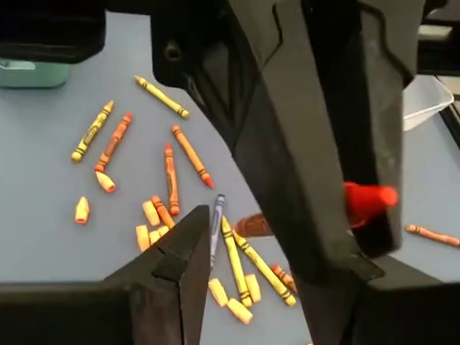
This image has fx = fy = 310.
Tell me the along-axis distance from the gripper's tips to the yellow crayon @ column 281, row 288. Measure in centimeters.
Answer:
about 14.9 cm
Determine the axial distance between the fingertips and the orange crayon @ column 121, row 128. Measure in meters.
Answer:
about 0.257 m
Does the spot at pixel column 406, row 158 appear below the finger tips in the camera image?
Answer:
no
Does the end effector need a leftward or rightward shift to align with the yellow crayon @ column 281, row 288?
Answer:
right
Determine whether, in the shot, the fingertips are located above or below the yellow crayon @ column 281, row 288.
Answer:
above
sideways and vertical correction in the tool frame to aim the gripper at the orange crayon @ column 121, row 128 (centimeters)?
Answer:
left by 12.2 cm and down by 2.5 cm
